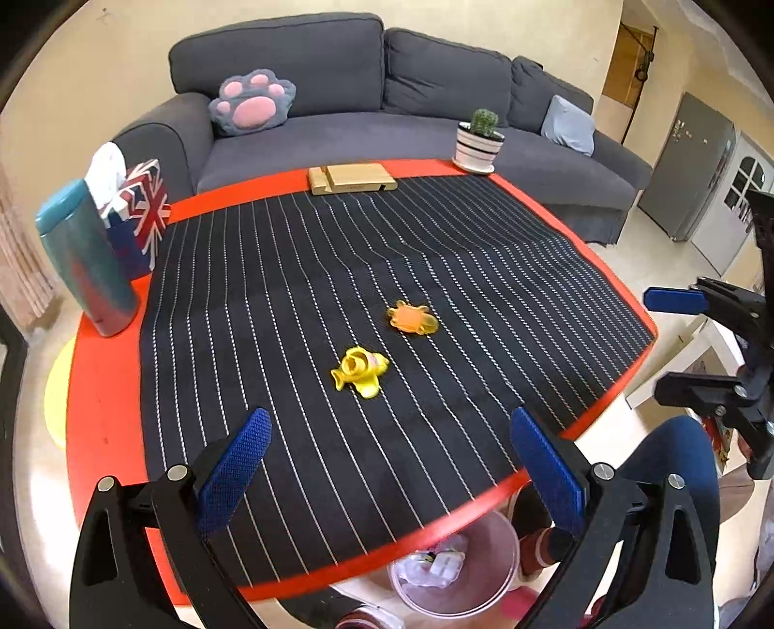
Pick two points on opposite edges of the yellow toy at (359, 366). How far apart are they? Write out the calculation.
Physical size ≈ 2.7 cm
Opposite edges: (353, 385), (365, 349)
Apparent size = sqrt((365 - 353)^2 + (385 - 349)^2) = 38 px
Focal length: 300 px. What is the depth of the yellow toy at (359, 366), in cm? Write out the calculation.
Distance from the camera = focal length * physical size / apparent size = 300 * 2.7 / 38 = 21.3 cm
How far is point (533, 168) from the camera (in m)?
0.820
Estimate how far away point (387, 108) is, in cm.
96.0
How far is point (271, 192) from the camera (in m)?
0.387
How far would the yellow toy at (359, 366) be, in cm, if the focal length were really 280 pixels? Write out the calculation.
Distance from the camera = focal length * physical size / apparent size = 280 * 2.7 / 38 = 19.9 cm
